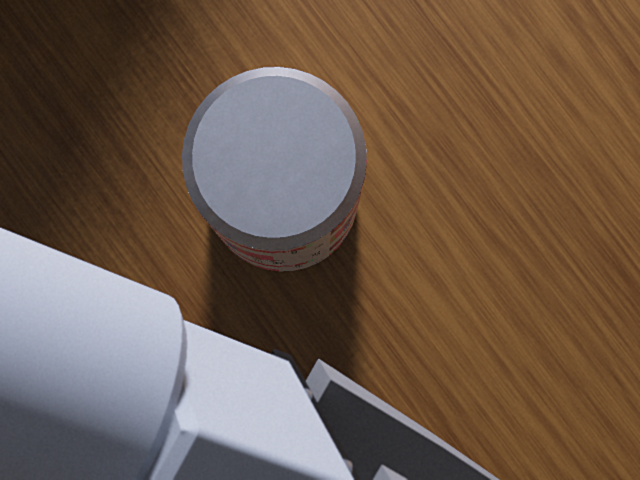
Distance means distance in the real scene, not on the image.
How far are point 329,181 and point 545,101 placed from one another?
165 millimetres

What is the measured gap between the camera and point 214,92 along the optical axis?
0.475 meters

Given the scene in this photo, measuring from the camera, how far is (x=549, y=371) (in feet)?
1.917

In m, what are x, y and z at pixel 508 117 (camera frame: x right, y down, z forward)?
(0.084, -0.055, 0.594)

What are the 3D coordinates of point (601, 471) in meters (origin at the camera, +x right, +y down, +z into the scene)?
(0.123, 0.101, 0.580)

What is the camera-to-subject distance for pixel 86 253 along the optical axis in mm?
589

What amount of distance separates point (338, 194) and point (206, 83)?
0.150 meters

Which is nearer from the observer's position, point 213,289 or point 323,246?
point 323,246

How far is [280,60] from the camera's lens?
23.50 inches

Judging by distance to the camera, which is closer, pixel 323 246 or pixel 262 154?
pixel 262 154

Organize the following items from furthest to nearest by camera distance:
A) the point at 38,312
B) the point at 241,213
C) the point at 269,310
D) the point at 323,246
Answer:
the point at 269,310 > the point at 323,246 > the point at 241,213 > the point at 38,312

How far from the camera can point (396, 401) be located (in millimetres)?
583

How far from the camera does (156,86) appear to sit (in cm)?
59.6

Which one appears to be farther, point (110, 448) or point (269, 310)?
point (269, 310)

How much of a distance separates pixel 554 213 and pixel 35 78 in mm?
240

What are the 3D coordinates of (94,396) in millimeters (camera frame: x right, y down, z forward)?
(-44, 31, 261)

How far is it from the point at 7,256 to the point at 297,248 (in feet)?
0.723

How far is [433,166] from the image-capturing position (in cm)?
59.2

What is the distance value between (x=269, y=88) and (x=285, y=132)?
17 mm

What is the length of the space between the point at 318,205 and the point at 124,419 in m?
0.214

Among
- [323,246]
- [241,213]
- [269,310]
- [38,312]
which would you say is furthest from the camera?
[269,310]

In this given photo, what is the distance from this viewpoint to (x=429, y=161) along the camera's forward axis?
0.593 m

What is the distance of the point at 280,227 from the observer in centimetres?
46.7
